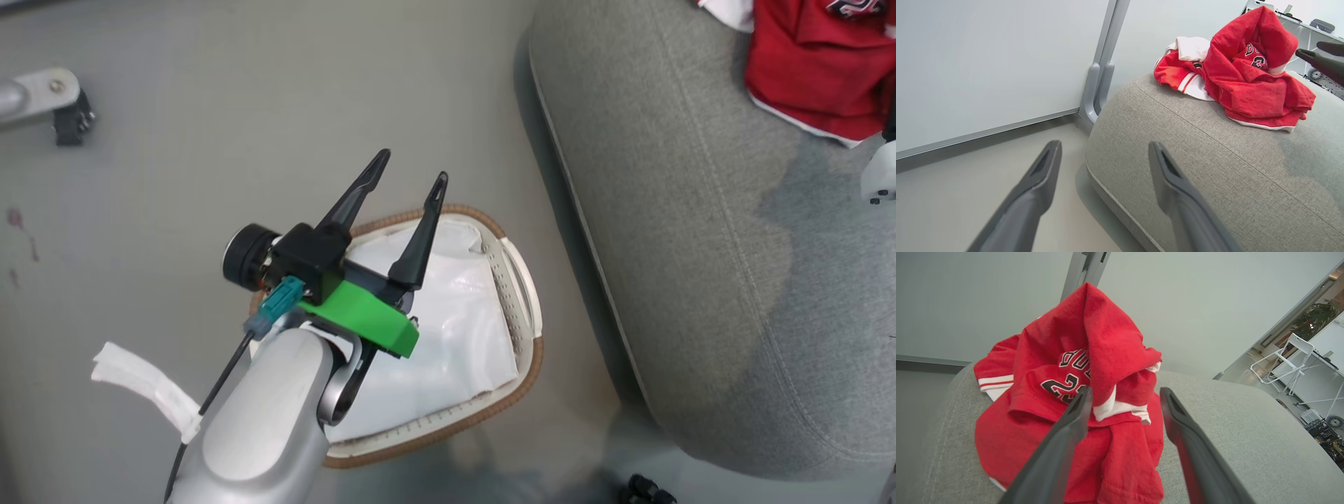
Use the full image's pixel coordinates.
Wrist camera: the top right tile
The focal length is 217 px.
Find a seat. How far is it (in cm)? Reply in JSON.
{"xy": [1237, 183], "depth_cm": 28.6}
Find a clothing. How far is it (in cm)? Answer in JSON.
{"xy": [1249, 80], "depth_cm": 30.9}
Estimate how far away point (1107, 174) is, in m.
0.44
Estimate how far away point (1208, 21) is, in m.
0.98
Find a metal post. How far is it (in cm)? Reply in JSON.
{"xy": [1099, 72], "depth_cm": 70.7}
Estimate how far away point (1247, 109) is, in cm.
31.0
